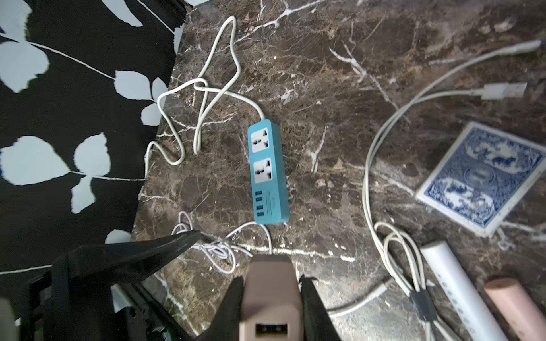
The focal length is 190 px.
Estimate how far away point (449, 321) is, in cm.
19.9
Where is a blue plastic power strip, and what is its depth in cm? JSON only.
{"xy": [267, 171], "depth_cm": 30.4}
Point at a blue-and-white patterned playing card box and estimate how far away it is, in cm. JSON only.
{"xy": [484, 176], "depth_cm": 18.8}
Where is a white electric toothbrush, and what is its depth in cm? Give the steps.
Location: (454, 289)
Edges: (451, 302), (474, 287)
Apparent span = sqrt((474 - 451)^2 + (302 - 287)^2) = 27 px
Actual span ≈ 2.5 cm
Distance = focal length * actual span / apparent span = 190 * 2.5 / 27 = 17.6 cm
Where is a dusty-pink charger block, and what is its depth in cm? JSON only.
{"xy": [270, 301], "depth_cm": 7.5}
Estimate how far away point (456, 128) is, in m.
0.219
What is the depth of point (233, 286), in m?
0.082
